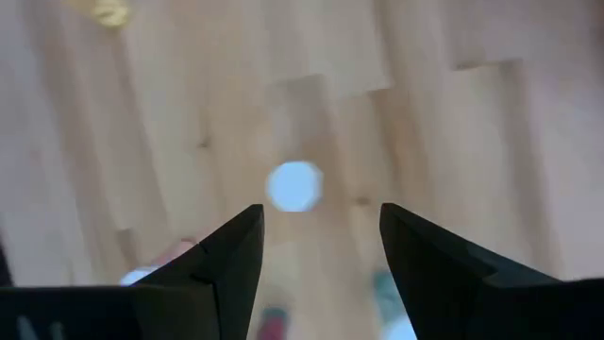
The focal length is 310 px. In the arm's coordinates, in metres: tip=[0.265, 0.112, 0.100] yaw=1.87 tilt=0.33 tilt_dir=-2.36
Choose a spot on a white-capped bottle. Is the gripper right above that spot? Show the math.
White-capped bottle: pixel (293, 185)
Where the gripper would land: (339, 183)
Error right in the picture ≈ -0.022 m
Error up in the picture ≈ 0.006 m
Picture right, in the arm's axes = (cos(yaw), sin(yaw)) = (cos(1.87), sin(1.87)) = (-0.295, 0.956)
Picture up, in the arm's axes = (-sin(yaw), cos(yaw)) = (-0.956, -0.295)
Move = error right × picture right + error up × picture up = -0.022 × (-0.295, 0.956) + 0.006 × (-0.956, -0.295) = (0.001, -0.023) m
New position = tip + move = (0.265, 0.112) + (0.001, -0.023) = (0.266, 0.089) m
Distance to move = √(0.001² + (-0.023)²) = 0.023 m
Lined up (within 0.02 m)? 0.023 ≥ 0.02, so no
